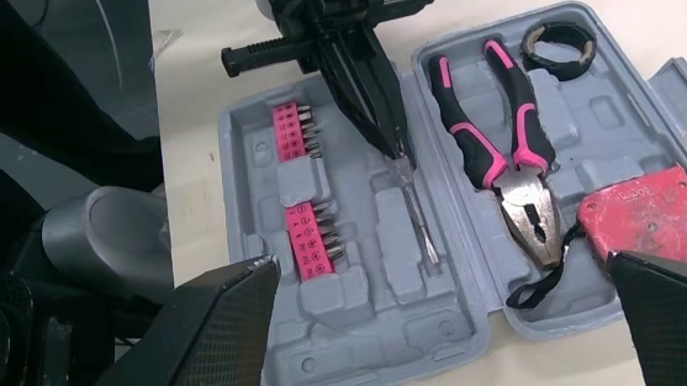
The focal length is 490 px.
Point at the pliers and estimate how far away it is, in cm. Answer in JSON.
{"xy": [527, 204], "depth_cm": 25.1}
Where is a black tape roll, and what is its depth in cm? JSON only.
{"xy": [565, 33], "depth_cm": 31.2}
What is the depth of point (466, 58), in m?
0.318
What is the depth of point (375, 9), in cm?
25.3
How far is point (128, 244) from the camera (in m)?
0.397
